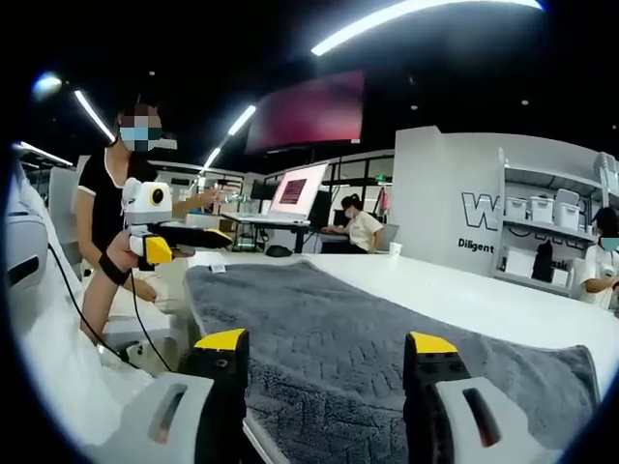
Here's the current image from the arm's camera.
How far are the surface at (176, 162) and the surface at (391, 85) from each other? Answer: 583.8 cm.
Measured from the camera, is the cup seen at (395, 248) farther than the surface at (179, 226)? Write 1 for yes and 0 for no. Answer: 1
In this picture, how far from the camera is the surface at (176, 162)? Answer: 459.1 cm.
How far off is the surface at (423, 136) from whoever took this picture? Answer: 251.7 cm.
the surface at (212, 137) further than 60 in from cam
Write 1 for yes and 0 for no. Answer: 1
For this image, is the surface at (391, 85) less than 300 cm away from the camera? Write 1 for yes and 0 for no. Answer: 1
